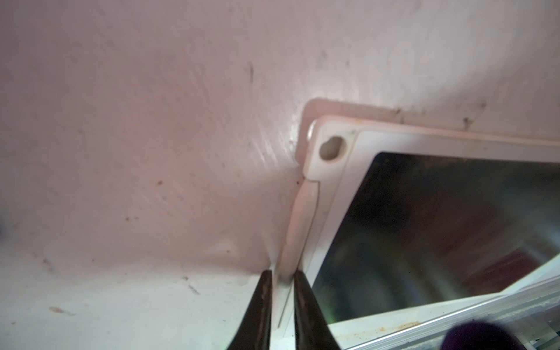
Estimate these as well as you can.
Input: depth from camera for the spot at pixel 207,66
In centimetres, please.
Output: 4.5
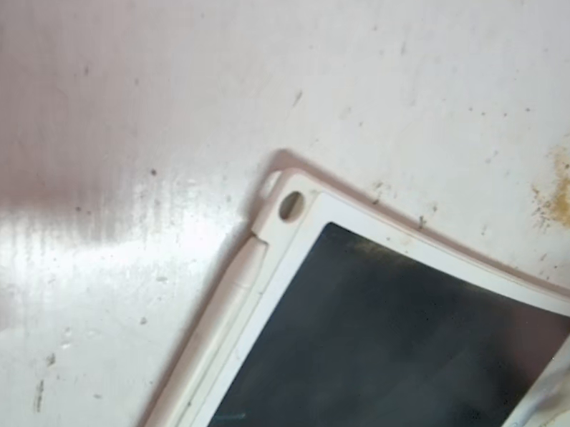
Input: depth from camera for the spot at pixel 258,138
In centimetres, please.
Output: 12.2
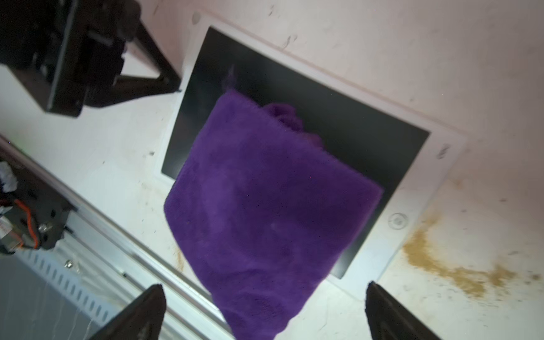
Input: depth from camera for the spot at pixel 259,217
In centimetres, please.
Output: 14.0
